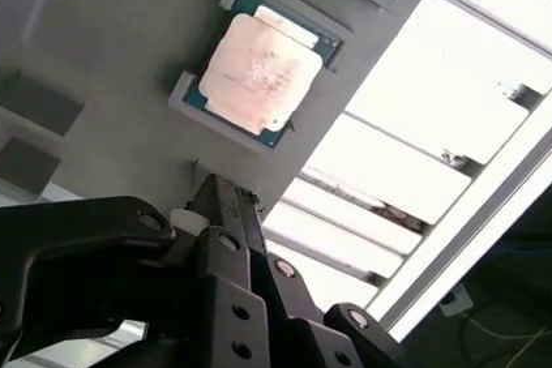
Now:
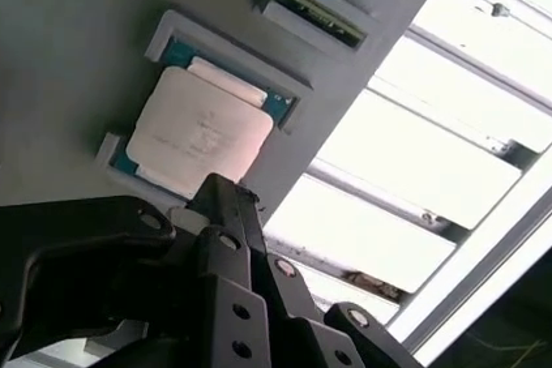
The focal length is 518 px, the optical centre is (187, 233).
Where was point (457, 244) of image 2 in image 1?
[472, 179]
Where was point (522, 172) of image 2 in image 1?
[529, 112]
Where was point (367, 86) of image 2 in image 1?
[398, 35]
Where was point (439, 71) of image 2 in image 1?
[459, 22]
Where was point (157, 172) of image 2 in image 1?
[222, 106]
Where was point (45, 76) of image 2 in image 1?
[131, 25]
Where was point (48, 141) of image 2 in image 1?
[129, 82]
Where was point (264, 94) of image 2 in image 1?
[315, 38]
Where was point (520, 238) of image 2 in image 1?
[526, 172]
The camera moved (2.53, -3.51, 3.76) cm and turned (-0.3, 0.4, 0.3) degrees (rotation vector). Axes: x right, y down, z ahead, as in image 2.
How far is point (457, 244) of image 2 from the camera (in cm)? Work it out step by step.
Match in image 1: (472, 179)
Lens distortion: small
Corrected for the turn = (472, 179) rotated by (0.3, -0.4, -0.3) degrees = (467, 175)
Disparity in y = 175 − 244 = -69 px
Pixels from centre = 175 − 233 = -58 px
Depth = (focal length × move down − pixels from centre × move ahead) / disparity = (518 × (-3.51) − (-58) × 3.76) / (-69) = (-1818.18 − (-218.08)) / (-69) = -1600.1 / (-69) = 23.2 cm
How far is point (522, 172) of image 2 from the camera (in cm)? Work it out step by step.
Match in image 1: (529, 112)
Lens distortion: small
Corrected for the turn = (529, 112) rotated by (0.3, -0.4, -0.3) degrees = (524, 108)
Disparity in y = 108 − 172 = -64 px
Pixels from centre = 108 − 233 = -125 px
Depth = (focal length × move down − pixels from centre × move ahead) / disparity = (518 × (-3.51) − (-125) × 3.76) / (-64) = (-1818.18 − (-470)) / (-64) = -1348.18 / (-64) = 21.1 cm
